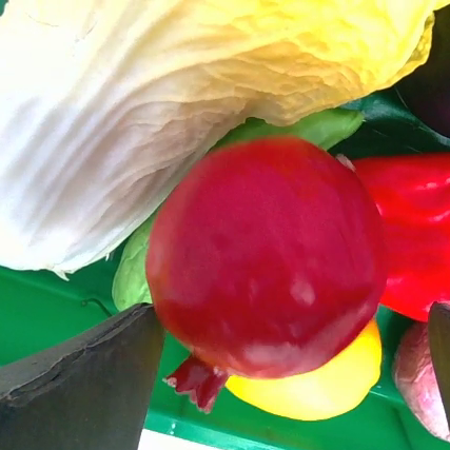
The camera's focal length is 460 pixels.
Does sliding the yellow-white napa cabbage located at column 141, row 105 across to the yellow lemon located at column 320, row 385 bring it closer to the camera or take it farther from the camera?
farther
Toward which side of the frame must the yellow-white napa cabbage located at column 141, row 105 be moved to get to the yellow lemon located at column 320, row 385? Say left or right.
right
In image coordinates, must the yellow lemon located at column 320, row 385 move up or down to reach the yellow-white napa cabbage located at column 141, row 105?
up
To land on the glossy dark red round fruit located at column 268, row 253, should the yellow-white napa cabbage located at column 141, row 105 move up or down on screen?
down
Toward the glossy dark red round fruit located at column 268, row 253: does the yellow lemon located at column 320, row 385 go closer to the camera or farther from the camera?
closer
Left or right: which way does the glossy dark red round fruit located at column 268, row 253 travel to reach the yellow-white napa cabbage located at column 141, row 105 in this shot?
left
